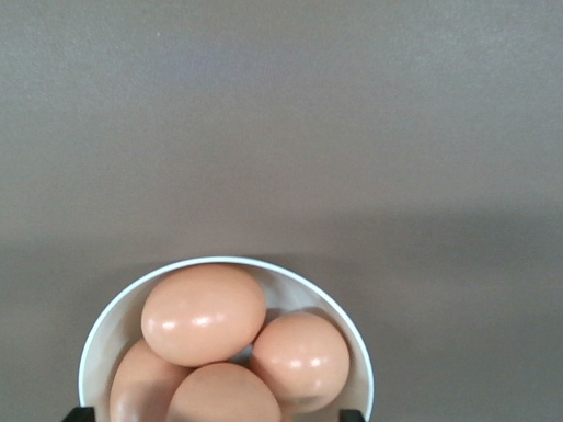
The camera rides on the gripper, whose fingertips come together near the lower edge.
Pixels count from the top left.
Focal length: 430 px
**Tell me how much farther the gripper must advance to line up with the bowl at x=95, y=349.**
0.6 in

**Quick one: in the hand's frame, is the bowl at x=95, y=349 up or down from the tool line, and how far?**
up: 0.9 in

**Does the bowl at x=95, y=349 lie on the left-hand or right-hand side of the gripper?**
left

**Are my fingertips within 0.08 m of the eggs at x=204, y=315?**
yep

